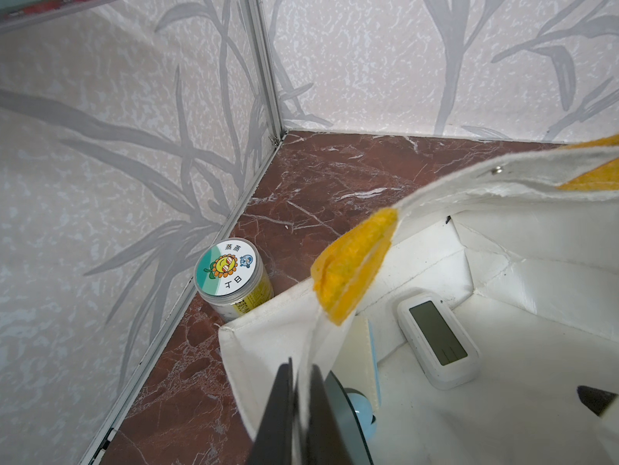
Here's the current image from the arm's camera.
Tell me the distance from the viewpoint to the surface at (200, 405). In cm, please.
30.2 centimetres, roughly.

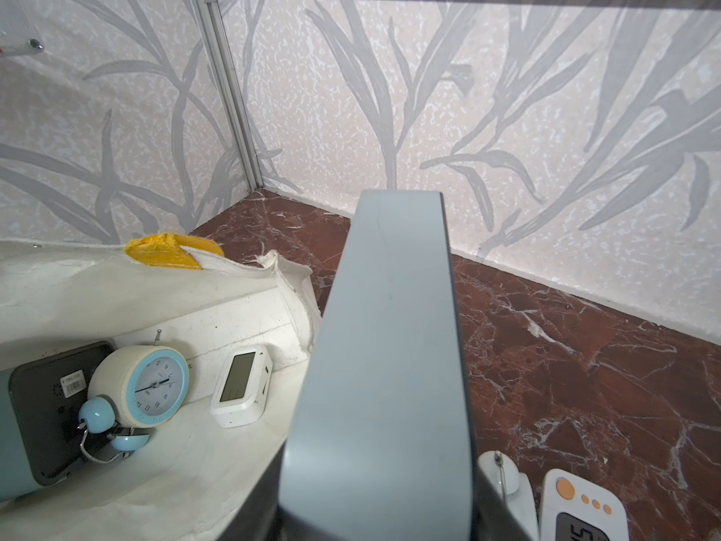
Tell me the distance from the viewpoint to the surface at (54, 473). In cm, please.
26.9 centimetres, roughly.

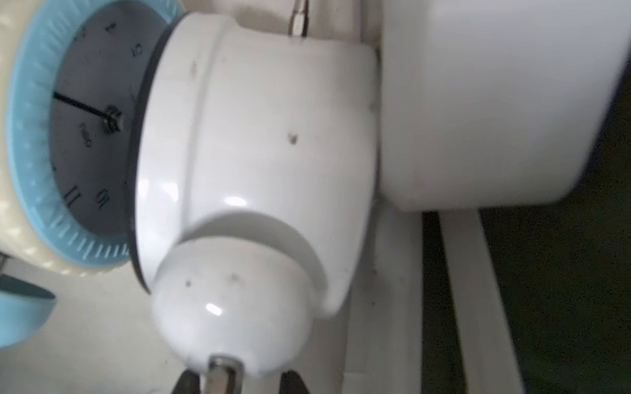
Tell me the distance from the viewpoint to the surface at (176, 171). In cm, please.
6.5 centimetres, roughly.

